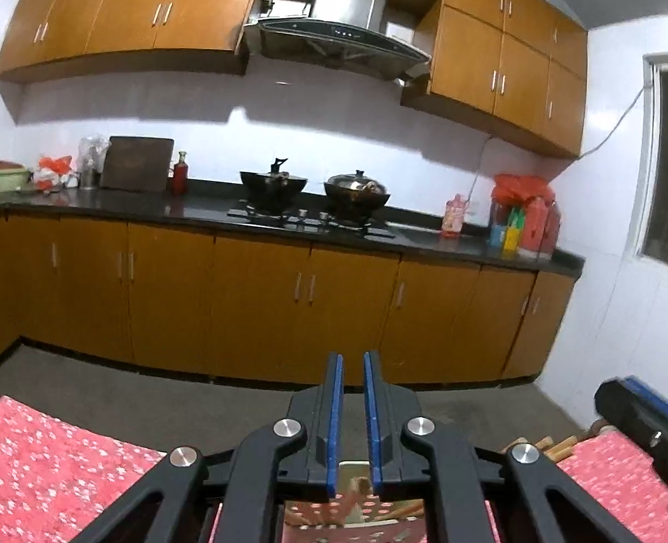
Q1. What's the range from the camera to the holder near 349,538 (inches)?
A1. 8.0 inches

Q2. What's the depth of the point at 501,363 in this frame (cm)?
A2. 171.0 centimeters

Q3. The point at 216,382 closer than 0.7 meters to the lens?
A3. no

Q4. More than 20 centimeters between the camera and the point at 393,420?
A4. no

